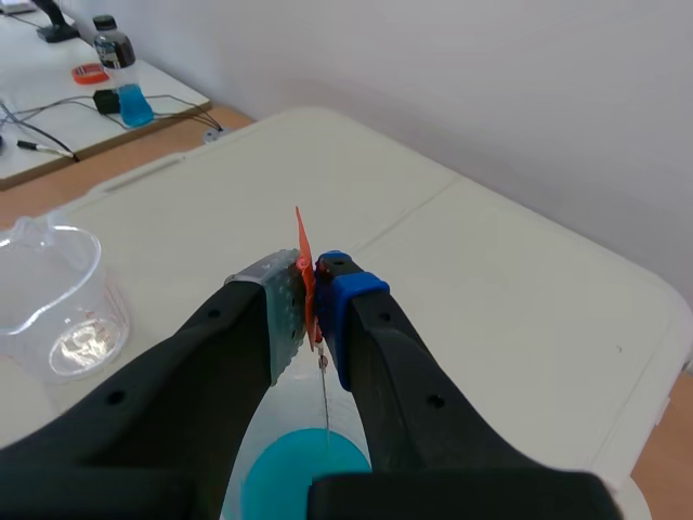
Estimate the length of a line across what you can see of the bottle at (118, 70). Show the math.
Real span: about 6.3 cm
Opposite edges: (108, 74), (136, 64)
Span in the image = sqrt((136 - 108)^2 + (74 - 64)^2) = 30 px
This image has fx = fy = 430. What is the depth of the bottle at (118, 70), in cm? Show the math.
Depth = focal length * real span / span in the image = 430 * 6.3 / 30 = 90.3 cm
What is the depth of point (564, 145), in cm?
54.9
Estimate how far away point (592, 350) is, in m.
0.356
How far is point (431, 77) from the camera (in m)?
0.631
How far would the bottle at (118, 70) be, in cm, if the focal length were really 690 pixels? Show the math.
Depth = focal length * real span / span in the image = 690 * 6.3 / 30 = 144.9 cm
